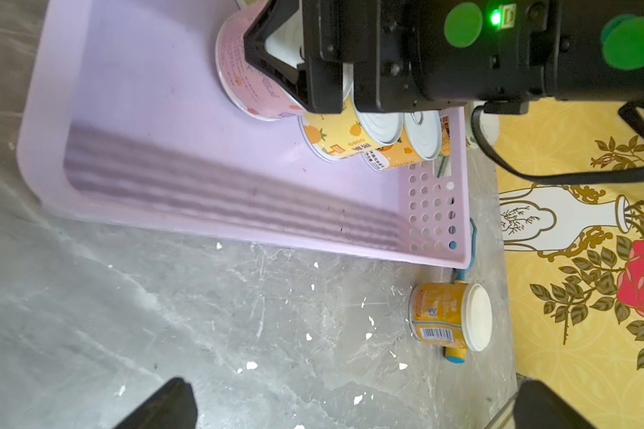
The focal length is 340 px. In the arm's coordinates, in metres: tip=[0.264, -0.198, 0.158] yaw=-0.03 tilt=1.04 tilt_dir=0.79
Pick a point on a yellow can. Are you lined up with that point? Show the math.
Yellow can: pixel (449, 309)
Where the gripper would land if lowered vertically: (146, 341)
Offset right in the image ≈ 0.280 m
Offset up in the image ≈ 0.003 m
Image right, in the arm's axes = (cos(yaw), sin(yaw)) = (cos(-0.03), sin(-0.03)) = (1.000, -0.030)
Image up, in the arm's axes = (-sin(yaw), cos(yaw)) = (0.030, 1.000)
Move = offset right · image right + offset up · image up = 0.280 · (1.000, -0.030) + 0.003 · (0.030, 1.000) = (0.280, -0.005) m
New position = tip + move = (0.264, -0.198) + (0.280, -0.005) = (0.544, -0.203) m
Length of the move = √(0.280² + (-0.005)²) = 0.280 m
Lined up (within 0.02 m)? 0.280 ≥ 0.02, so no
